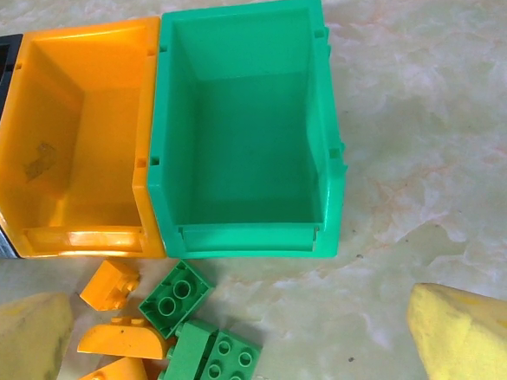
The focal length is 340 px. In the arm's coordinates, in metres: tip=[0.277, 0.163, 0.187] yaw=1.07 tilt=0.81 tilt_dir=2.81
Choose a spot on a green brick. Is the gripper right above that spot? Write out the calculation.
Green brick: at (182, 291)
Going straight down, the gripper lands at: (280, 301)
Offset right in the picture ≈ -0.071 m
Offset up in the picture ≈ 0.009 m
Picture right, in the arm's axes = (cos(yaw), sin(yaw)) = (cos(1.07), sin(1.07)) = (0.480, 0.877)
Picture up, in the arm's axes = (-sin(yaw), cos(yaw)) = (-0.877, 0.480)
Move = offset right · picture right + offset up · picture up = -0.071 · (0.480, 0.877) + 0.009 · (-0.877, 0.480) = (-0.042, -0.058) m
New position = tip + move = (0.277, 0.163) + (-0.042, -0.058) = (0.235, 0.105) m
Distance to move = √((-0.042)² + (-0.058)²) = 0.072 m
Lined up (within 0.02 m)? 0.072 ≥ 0.02, so no
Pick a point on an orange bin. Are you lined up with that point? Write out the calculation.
Orange bin: at (72, 139)
Going straight down, the gripper lands at: (280, 301)
Offset right in the picture ≈ -0.185 m
Offset up in the picture ≈ 0.148 m
Picture right, in the arm's axes = (cos(yaw), sin(yaw)) = (cos(1.07), sin(1.07)) = (0.480, 0.877)
Picture up, in the arm's axes = (-sin(yaw), cos(yaw)) = (-0.877, 0.480)
Move = offset right · picture right + offset up · picture up = -0.185 · (0.480, 0.877) + 0.148 · (-0.877, 0.480) = (-0.219, -0.091) m
New position = tip + move = (0.277, 0.163) + (-0.219, -0.091) = (0.058, 0.072) m
Distance to move = √((-0.219)² + (-0.091)²) = 0.237 m
Lined up (within 0.02 m)? 0.237 ≥ 0.02, so no
